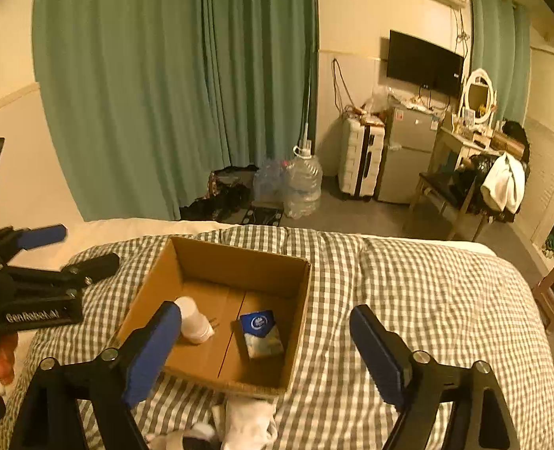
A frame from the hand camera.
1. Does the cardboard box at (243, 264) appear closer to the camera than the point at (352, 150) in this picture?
Yes.
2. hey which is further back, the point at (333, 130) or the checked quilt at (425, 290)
The point at (333, 130).
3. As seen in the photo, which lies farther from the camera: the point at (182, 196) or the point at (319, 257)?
The point at (182, 196).
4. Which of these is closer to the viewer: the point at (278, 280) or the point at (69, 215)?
The point at (278, 280).
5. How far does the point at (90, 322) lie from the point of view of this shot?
0.347 metres.
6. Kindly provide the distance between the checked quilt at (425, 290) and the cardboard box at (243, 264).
0.354 metres.
